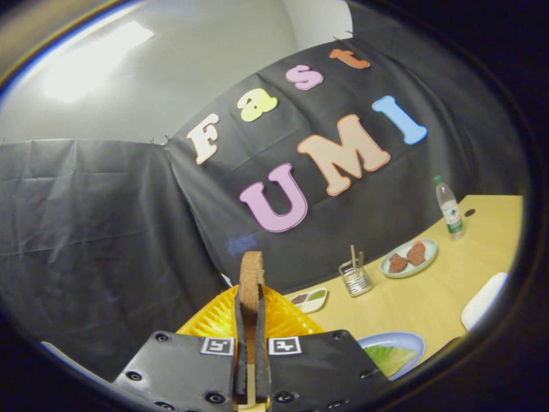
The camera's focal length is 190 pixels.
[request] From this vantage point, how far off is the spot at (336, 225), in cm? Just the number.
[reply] 82.7
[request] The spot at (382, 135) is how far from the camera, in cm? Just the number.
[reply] 73.9
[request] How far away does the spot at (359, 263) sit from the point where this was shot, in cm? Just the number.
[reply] 51.7
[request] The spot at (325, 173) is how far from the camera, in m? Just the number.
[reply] 0.849
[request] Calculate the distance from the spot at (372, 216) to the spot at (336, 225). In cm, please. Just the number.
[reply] 17.7
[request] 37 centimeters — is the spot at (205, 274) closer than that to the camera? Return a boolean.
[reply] False
